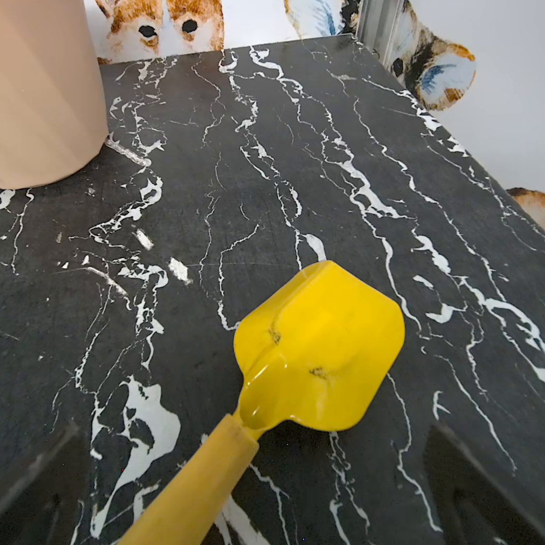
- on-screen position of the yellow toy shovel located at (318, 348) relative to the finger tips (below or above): above
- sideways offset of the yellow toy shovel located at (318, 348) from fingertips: right 2.6cm
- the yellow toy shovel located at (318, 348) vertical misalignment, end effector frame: down 2.1cm
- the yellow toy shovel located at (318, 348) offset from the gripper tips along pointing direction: 5.5cm
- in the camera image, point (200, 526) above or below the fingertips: below
